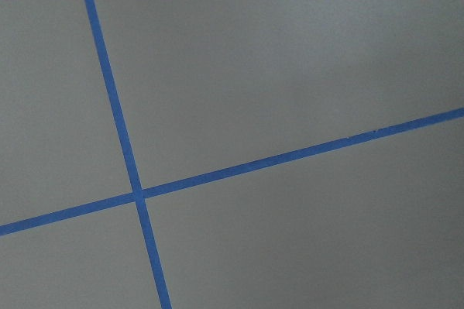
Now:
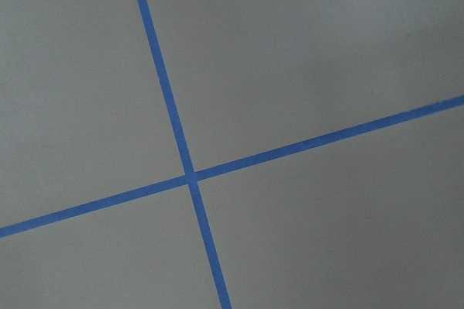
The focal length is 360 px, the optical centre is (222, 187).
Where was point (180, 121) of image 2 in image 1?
[128, 139]
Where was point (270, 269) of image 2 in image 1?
[215, 287]
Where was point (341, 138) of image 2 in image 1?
[285, 160]
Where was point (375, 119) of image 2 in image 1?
[317, 144]
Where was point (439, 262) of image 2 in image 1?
[372, 280]
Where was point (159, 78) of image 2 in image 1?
[109, 94]
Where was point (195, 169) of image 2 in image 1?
[143, 187]
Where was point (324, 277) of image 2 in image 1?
[266, 294]
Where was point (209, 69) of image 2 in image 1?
[160, 88]
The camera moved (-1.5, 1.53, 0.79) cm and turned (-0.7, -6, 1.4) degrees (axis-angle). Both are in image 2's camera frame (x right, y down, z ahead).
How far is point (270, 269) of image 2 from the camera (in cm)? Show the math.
Match in image 1: (215, 287)
Lens distortion: small
With the camera's turn undone = (215, 287) rotated by (0.7, 6, -1.4) degrees = (255, 282)
Parallax in x = 255 - 270 = -15 px
Pixels from centre = 255 - 222 = 33 px
Depth = (focal length * move right - pixels from centre * move ahead) / parallax = (360 * (-1.5) - 33 * 0.79) / (-15) = (-540 - 26.07) / (-15) = -566.07 / (-15) = 37.7 cm
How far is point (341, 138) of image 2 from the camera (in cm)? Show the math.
Match in image 1: (285, 160)
Lens distortion: small
With the camera's turn undone = (285, 160) rotated by (0.7, 6, -1.4) degrees = (324, 153)
Parallax in x = 324 - 341 = -17 px
Pixels from centre = 324 - 222 = 102 px
Depth = (focal length * move right - pixels from centre * move ahead) / parallax = (360 * (-1.5) - 102 * 0.79) / (-17) = (-540 - 80.58) / (-17) = -620.58 / (-17) = 36.5 cm
